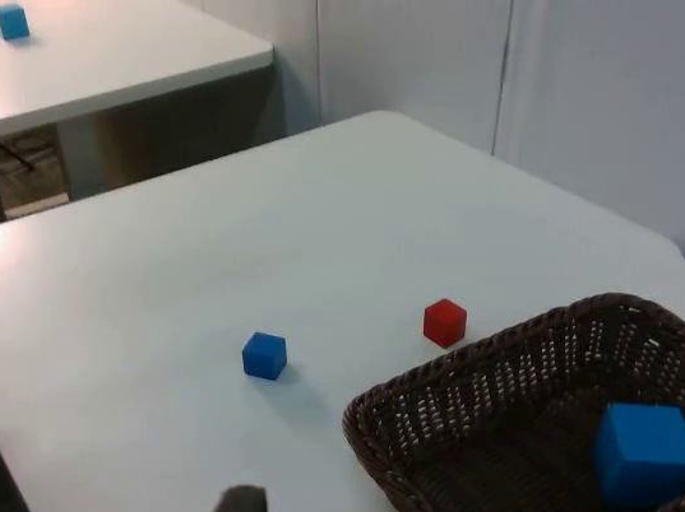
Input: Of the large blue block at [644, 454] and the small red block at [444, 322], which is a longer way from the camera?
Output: The small red block.
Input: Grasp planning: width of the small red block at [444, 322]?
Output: Approximately 3.9 centimeters.
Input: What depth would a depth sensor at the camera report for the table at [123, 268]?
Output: Approximately 83.2 centimeters.
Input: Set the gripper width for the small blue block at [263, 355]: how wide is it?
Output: Approximately 4.1 centimeters.
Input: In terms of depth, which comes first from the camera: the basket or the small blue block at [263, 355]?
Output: The basket.
